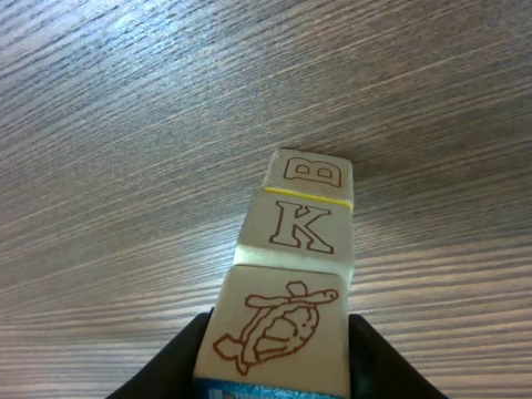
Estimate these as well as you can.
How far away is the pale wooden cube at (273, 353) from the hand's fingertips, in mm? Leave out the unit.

22

